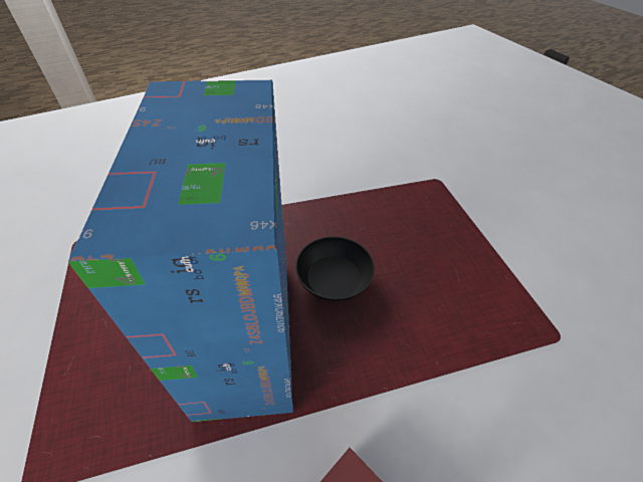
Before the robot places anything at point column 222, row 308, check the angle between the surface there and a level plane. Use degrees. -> 90
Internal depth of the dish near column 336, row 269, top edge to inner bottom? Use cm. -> 1.8
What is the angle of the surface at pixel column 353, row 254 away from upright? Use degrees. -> 36
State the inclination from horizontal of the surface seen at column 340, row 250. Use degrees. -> 52
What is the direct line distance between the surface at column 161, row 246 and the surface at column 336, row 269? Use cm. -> 24.9
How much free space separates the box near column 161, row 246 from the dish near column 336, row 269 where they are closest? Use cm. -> 0.9
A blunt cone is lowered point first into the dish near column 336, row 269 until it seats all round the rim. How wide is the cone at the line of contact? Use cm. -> 7.3
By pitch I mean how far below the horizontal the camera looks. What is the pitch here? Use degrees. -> 48
